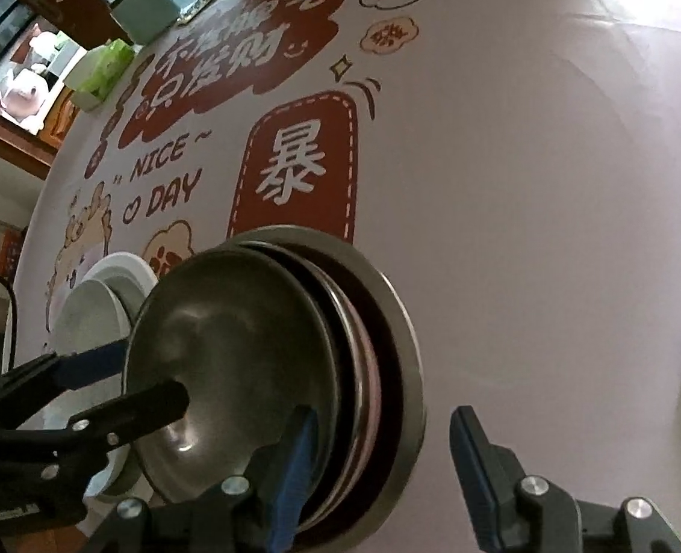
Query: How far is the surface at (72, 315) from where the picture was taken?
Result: 283 mm
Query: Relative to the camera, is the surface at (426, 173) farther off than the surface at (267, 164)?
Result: nope
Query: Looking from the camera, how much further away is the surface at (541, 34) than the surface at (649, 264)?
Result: 69 mm
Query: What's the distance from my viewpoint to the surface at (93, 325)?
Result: 277 mm
